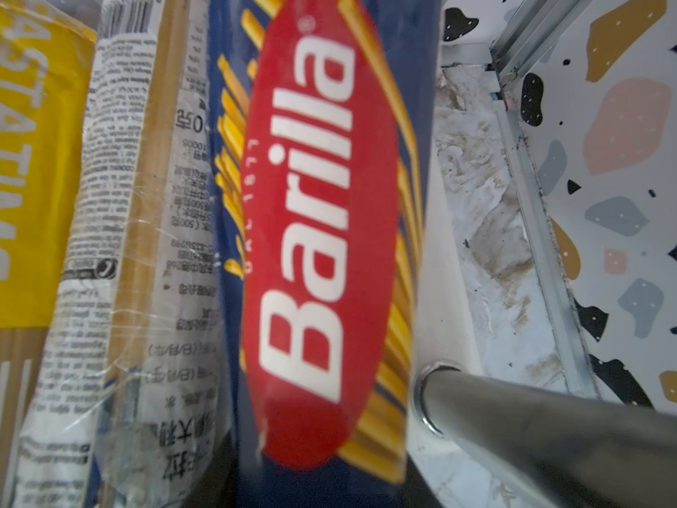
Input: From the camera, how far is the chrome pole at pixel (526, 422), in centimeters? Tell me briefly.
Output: About 7.8 centimetres from the camera.
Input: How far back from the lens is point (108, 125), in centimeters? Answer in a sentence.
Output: It's 10.0 centimetres away.
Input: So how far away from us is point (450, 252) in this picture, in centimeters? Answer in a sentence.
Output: Its depth is about 14.8 centimetres.
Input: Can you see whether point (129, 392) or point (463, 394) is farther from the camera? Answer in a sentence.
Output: That would be point (463, 394).
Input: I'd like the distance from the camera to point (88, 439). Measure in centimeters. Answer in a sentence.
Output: It's about 7.7 centimetres away.
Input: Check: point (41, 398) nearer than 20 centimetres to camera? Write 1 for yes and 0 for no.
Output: 1
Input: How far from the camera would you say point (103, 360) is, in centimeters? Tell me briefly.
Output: 8.3 centimetres, roughly.
